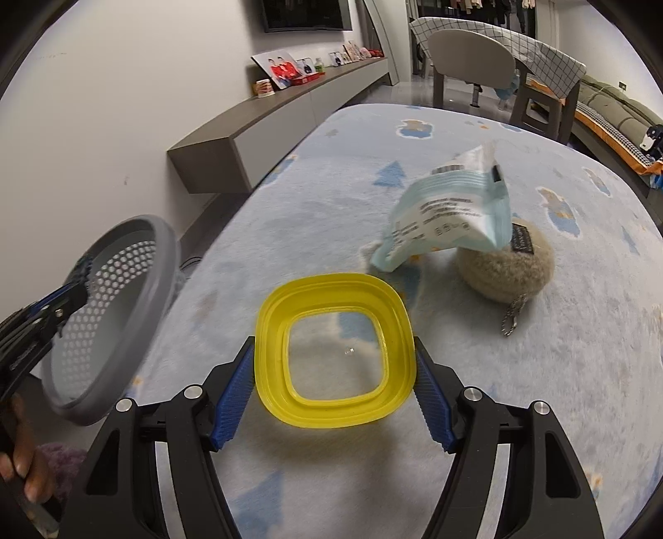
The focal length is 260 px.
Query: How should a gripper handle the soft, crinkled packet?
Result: Pinch it gently so that it doesn't tear or get crushed.
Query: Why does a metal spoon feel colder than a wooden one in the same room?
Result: Metal conducts heat away from your hand faster than wood does.
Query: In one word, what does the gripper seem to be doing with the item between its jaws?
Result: Grasping
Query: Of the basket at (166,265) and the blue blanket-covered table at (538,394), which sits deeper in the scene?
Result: basket
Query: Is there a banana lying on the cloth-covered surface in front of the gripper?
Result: No, there isn't.
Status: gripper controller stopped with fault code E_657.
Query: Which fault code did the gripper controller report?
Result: E_657
